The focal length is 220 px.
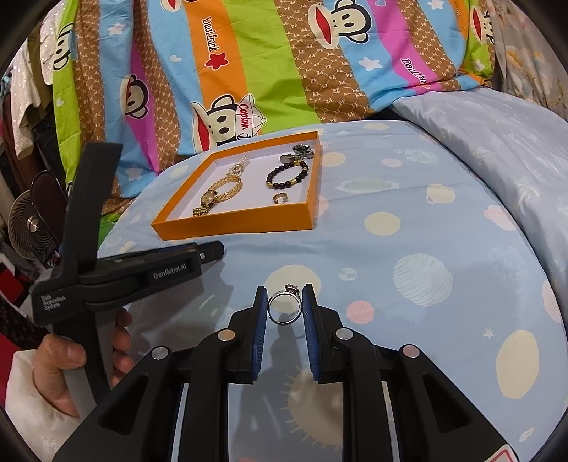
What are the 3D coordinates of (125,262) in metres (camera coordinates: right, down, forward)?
(-0.088, 0.013, 0.098)

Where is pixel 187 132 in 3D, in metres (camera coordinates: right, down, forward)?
(-0.291, -0.317, 0.553)

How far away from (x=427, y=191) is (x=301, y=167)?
17.6 centimetres

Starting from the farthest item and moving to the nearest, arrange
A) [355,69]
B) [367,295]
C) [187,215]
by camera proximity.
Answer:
[355,69]
[187,215]
[367,295]

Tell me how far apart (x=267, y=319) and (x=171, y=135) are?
66.5 centimetres

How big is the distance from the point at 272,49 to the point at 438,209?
1.957 feet

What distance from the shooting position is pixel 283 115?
1.691 feet

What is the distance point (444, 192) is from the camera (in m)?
0.20

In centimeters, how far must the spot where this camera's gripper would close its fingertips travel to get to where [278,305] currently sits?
3.5

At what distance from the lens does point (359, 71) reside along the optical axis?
437mm

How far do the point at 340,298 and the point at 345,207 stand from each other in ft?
0.34

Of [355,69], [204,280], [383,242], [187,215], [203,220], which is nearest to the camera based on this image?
[383,242]

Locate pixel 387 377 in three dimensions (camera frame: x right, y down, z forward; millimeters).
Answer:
(37, 50, 62)

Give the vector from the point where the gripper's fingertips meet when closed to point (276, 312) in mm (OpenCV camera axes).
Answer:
(-8, 18, 29)

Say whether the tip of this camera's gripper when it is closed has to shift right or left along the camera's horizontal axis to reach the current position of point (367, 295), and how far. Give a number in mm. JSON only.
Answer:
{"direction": "right", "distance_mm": 59}

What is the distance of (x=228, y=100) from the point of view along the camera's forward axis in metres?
0.51

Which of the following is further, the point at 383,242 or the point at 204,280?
the point at 204,280

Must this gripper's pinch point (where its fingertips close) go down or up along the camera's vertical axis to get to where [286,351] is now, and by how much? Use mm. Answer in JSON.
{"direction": "down", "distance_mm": 39}

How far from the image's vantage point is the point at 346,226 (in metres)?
0.20

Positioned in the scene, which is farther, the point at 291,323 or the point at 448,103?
the point at 448,103

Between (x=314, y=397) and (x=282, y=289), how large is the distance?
88 millimetres

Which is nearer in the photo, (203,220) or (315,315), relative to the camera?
(315,315)

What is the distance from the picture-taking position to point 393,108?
40.4 centimetres

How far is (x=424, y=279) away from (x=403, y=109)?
0.41 m

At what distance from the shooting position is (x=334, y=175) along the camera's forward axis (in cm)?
27.2

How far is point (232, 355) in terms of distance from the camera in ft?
0.23

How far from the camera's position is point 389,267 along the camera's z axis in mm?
159
